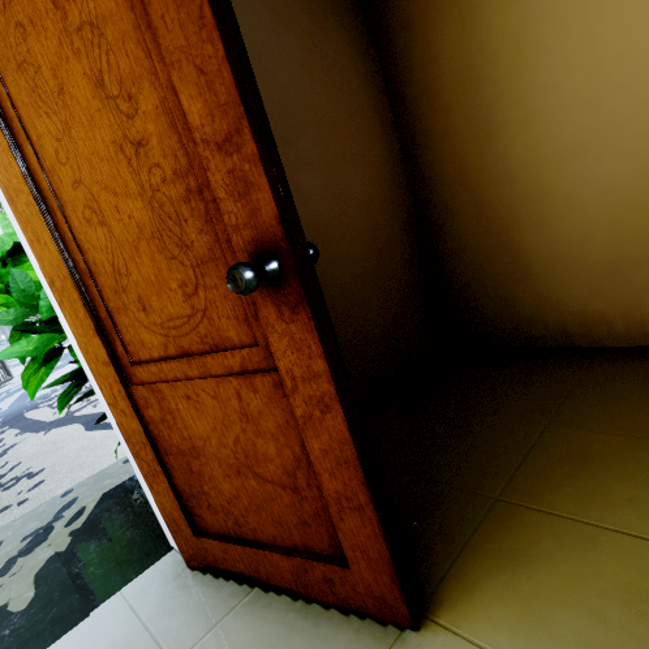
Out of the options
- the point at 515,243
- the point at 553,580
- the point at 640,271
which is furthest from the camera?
the point at 515,243

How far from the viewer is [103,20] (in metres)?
0.92

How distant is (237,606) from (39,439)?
5.28 meters

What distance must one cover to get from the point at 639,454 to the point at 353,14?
8.59 ft

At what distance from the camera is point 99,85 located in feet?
3.24

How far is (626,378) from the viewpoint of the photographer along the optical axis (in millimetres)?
1885

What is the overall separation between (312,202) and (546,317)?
1506 millimetres

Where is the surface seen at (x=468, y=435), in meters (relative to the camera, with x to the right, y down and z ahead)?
(0.65, 0.50, 1.84)

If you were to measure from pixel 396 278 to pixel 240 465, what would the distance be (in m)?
1.73

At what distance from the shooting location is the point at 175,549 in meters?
1.71

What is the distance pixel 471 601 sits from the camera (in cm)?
108

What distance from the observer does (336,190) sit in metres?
2.31

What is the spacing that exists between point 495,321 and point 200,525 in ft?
6.86

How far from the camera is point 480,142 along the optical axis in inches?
92.6

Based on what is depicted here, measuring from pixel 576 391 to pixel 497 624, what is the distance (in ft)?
4.12

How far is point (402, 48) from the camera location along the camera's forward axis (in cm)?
248

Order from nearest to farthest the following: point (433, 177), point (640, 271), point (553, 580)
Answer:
1. point (553, 580)
2. point (640, 271)
3. point (433, 177)

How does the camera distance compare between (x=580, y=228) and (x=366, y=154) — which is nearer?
(x=580, y=228)

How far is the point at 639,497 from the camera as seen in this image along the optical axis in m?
1.23

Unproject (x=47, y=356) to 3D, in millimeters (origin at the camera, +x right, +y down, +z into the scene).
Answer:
(-1479, 176, 2258)

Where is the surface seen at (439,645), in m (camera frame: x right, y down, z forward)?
(0.29, 0.80, 0.99)

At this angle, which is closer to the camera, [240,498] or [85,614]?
[240,498]

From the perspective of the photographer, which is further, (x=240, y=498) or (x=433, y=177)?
(x=433, y=177)
